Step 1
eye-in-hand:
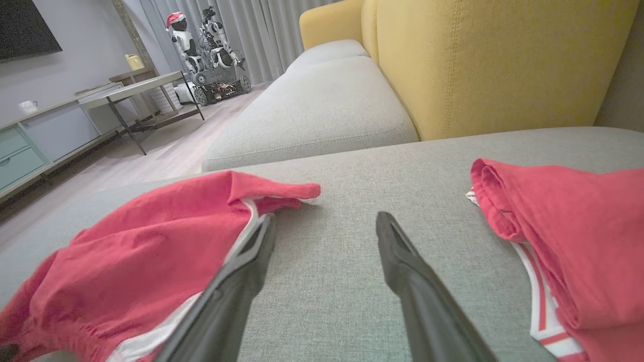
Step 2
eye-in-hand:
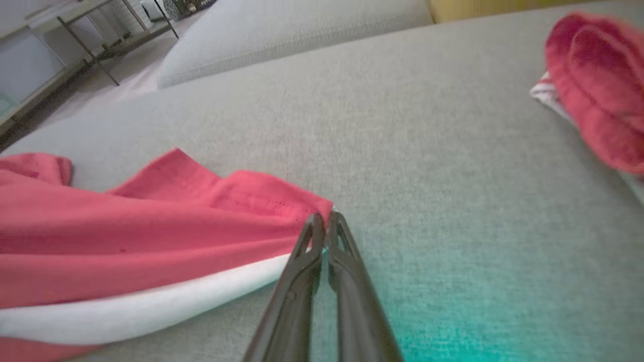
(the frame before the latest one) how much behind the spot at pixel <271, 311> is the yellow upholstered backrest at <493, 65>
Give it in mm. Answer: 205 mm
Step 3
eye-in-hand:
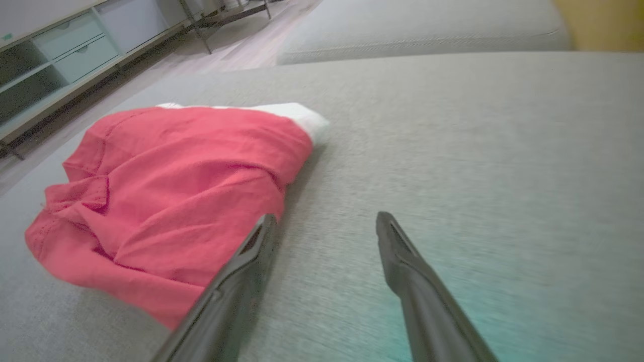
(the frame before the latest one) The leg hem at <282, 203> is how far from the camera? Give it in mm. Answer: 122 mm
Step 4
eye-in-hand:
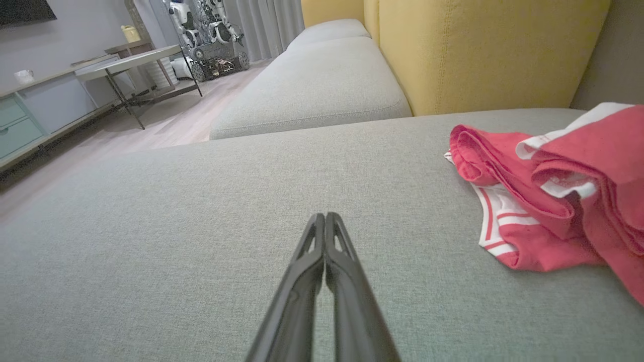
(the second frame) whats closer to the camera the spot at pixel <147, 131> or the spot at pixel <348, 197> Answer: the spot at pixel <348, 197>
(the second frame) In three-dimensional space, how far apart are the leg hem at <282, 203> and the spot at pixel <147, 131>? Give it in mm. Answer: 187 mm
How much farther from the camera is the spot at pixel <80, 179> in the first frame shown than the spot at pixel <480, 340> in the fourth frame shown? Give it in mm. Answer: 1610 mm
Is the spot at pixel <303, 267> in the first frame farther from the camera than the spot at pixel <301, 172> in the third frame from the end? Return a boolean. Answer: true
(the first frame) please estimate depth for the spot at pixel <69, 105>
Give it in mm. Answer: 1850 mm
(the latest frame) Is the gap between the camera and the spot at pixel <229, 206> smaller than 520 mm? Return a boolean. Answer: true
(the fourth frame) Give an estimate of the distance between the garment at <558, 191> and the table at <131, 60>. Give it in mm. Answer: 2419 mm
